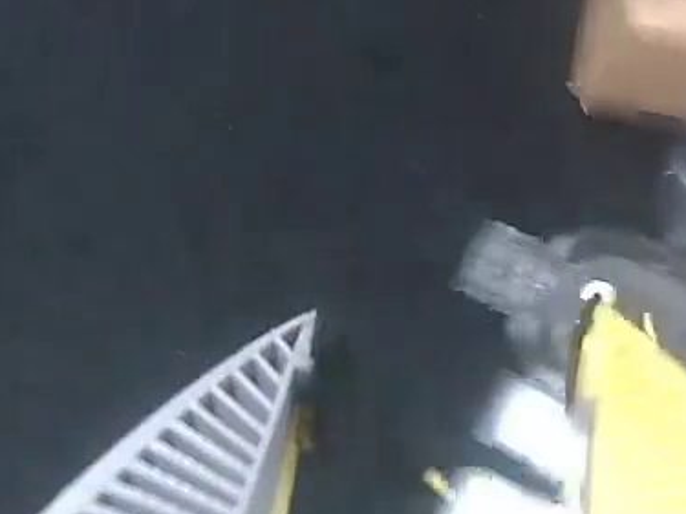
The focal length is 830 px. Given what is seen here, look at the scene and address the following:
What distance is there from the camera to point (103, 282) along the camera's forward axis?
0.222m

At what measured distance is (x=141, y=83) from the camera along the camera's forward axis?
0.232 metres

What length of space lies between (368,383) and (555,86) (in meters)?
0.095

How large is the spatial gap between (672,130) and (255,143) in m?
0.113

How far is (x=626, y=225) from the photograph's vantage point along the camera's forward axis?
21.5 centimetres

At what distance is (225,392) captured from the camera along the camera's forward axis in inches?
4.26

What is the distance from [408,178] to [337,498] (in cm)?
8.4

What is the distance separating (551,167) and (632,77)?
3.5 centimetres

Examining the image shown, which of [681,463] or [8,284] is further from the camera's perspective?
[8,284]

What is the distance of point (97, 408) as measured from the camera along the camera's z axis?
8.50 inches

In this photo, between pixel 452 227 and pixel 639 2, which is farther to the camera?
pixel 452 227

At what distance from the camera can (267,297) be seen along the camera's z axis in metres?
0.218

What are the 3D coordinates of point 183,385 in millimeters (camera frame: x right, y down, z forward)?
(-40, 32, 216)

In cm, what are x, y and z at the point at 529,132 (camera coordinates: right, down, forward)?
(5.1, -3.4, 22.2)

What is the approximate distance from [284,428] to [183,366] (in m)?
0.115

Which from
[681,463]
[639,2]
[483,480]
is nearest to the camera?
[681,463]

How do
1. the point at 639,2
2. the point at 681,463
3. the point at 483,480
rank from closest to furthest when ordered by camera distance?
the point at 681,463 < the point at 639,2 < the point at 483,480

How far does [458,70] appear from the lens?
22.7cm

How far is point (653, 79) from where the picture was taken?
0.192m

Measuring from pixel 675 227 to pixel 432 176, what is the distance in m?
0.064

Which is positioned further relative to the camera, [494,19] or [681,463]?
[494,19]

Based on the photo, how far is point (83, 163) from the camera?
0.228m

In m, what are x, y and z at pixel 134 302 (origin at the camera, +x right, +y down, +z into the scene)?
(-0.053, 0.012, 0.220)
